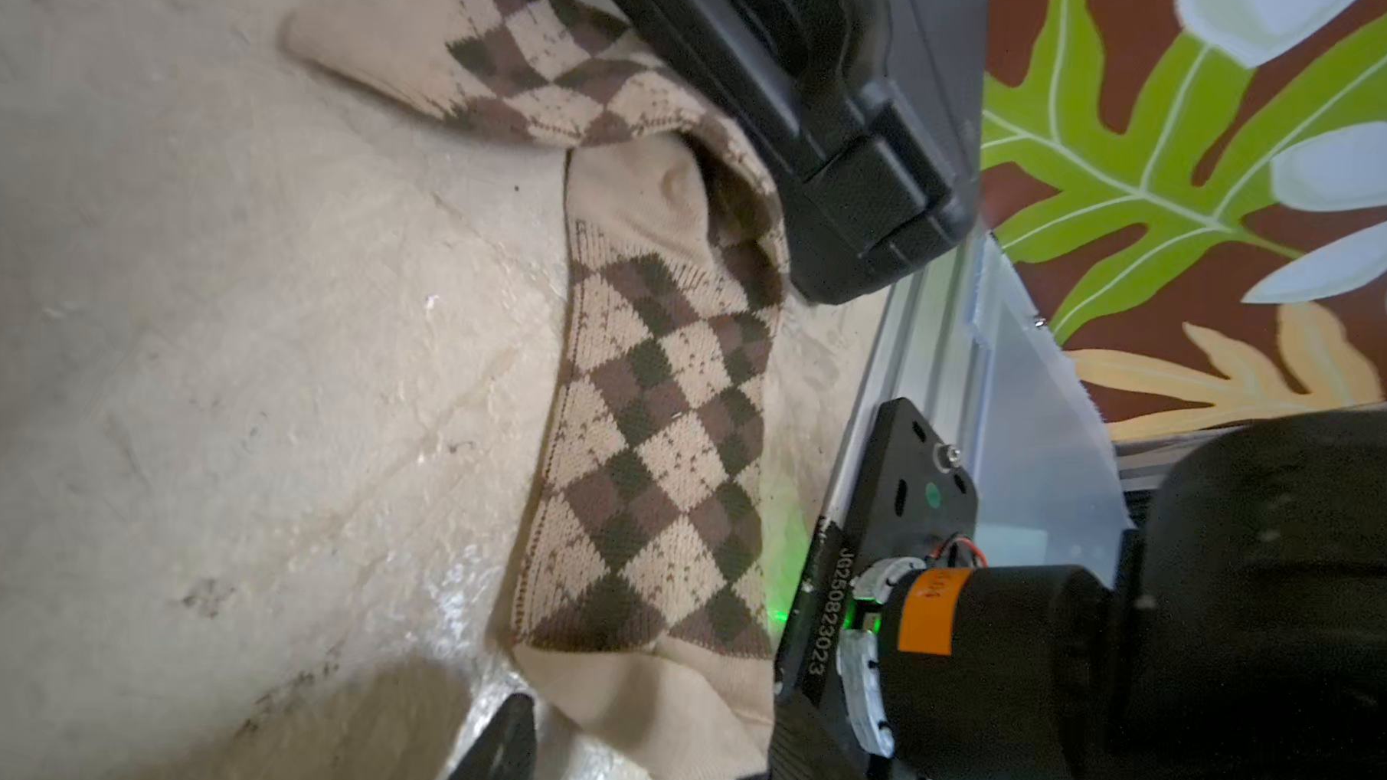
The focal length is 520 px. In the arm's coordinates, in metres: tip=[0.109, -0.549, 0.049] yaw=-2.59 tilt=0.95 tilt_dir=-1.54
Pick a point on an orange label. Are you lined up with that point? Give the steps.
Orange label: pixel (924, 635)
Where the gripper would land if lowered vertically: (594, 705)
Gap right in the picture ≈ 0.091 m
Gap up in the picture ≈ 0.012 m
Picture right, in the arm's axes = (cos(yaw), sin(yaw)) = (cos(-2.59), sin(-2.59)) = (-0.852, -0.524)
Picture up, in the arm's axes = (-sin(yaw), cos(yaw)) = (0.524, -0.852)
Move = gap right · picture right + gap up · picture up = 0.091 · (-0.852, -0.524) + 0.012 · (0.524, -0.852) = (-0.071, -0.058) m
Goal = tip + move = (0.109, -0.549) + (-0.071, -0.058) = (0.038, -0.607) m
Distance to move = √((-0.071)² + (-0.058)²) = 0.092 m
Lined up (within 0.02 m)? 0.092 ≥ 0.02, so no
